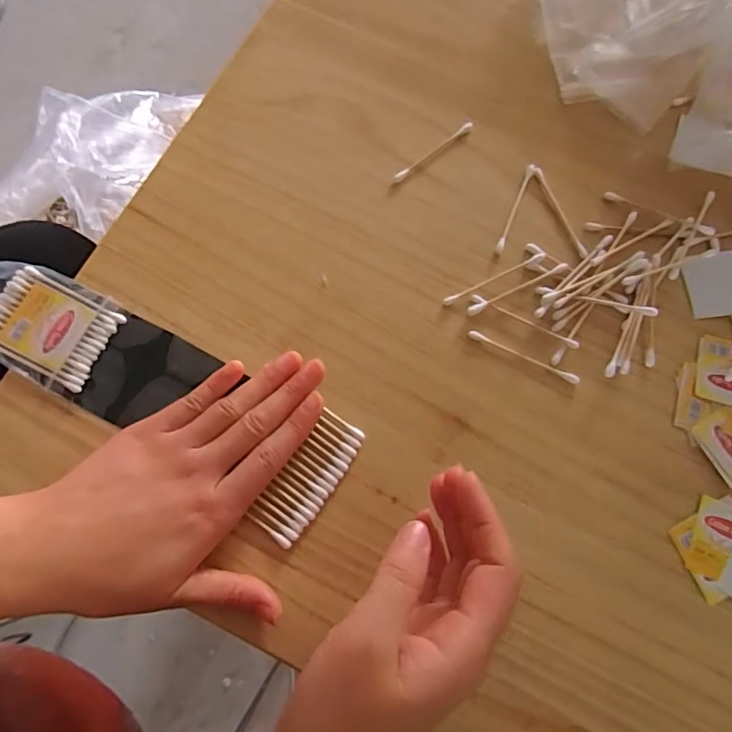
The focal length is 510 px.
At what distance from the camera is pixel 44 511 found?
0.766ft

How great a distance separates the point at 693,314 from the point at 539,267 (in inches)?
3.95

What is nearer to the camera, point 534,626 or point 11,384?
point 534,626

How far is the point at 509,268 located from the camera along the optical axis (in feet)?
1.057

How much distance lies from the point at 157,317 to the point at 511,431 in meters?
0.223

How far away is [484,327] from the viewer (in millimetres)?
313

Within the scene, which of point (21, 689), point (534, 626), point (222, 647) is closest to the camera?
point (534, 626)

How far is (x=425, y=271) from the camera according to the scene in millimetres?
322

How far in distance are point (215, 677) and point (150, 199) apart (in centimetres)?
66.5

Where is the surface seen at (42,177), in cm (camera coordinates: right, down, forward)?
(-48.0, -27.9, 75.5)

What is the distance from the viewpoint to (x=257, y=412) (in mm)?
281

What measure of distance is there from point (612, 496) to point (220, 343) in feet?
0.803

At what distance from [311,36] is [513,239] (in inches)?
8.21

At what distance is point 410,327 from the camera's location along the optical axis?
12.28 inches

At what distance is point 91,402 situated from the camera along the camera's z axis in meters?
0.297

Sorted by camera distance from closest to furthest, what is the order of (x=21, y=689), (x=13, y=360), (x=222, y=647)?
(x=13, y=360) → (x=21, y=689) → (x=222, y=647)

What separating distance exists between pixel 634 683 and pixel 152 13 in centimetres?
124.3

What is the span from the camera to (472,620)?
0.653 feet

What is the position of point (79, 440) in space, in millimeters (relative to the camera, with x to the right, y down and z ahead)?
(-164, 43, 291)

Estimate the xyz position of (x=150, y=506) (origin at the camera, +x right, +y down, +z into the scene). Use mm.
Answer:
(-105, 69, 249)

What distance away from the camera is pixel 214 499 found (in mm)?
260

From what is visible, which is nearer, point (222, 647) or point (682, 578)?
point (682, 578)

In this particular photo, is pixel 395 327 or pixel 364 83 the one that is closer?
pixel 395 327
